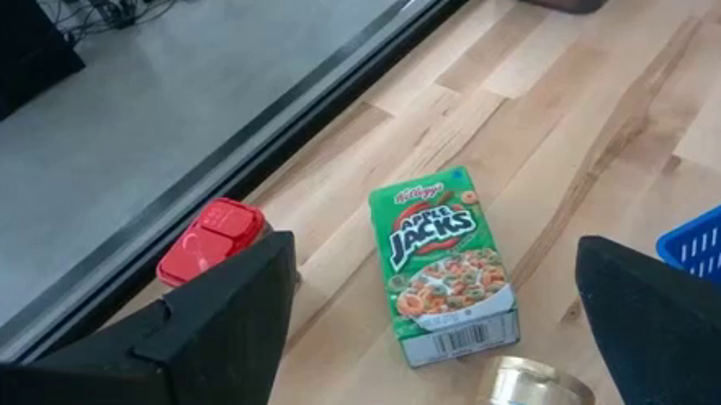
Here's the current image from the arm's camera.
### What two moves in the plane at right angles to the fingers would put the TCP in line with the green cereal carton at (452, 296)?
right 2.8 centimeters / down 13.1 centimeters

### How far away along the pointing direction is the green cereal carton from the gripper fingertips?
17.7 centimeters

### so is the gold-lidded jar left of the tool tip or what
no

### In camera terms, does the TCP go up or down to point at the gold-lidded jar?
down

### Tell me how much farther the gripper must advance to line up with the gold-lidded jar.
10.4 centimeters

